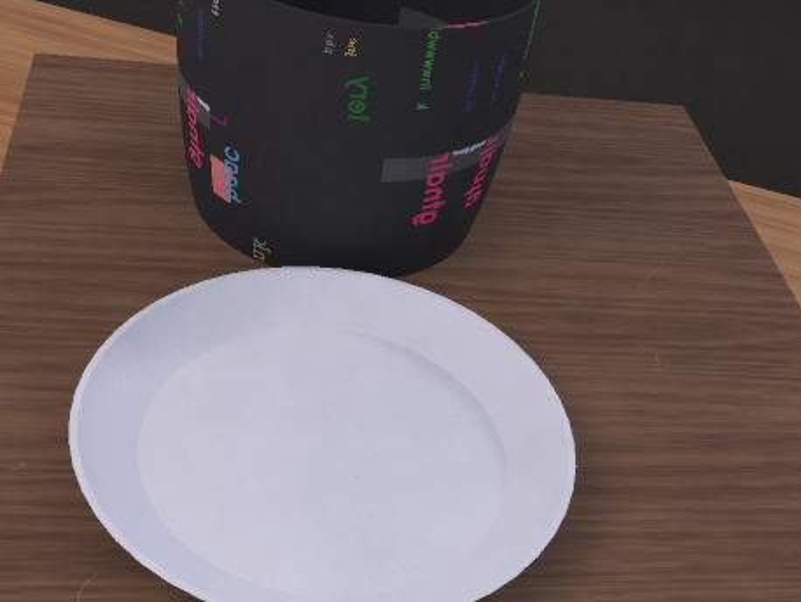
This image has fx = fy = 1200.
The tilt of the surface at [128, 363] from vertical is 55°.
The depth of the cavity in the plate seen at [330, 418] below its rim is 13 mm.
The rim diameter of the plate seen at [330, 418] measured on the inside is 159 mm.
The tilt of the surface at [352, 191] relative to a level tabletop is 84°.
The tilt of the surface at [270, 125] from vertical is 3°.
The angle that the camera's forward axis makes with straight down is 52°.
